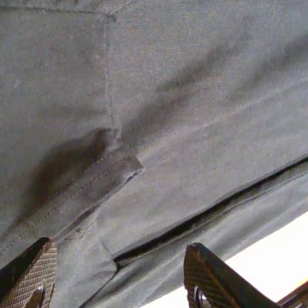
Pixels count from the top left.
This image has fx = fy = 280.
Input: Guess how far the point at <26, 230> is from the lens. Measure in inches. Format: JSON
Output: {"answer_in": 6.2}
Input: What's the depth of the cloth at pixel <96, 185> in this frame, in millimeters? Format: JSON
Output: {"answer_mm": 167}
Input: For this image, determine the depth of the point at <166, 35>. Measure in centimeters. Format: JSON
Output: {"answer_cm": 14.6}
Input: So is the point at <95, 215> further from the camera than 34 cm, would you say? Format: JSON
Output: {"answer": false}
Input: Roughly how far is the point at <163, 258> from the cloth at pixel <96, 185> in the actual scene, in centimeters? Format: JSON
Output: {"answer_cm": 11.0}
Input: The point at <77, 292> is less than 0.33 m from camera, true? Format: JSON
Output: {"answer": true}
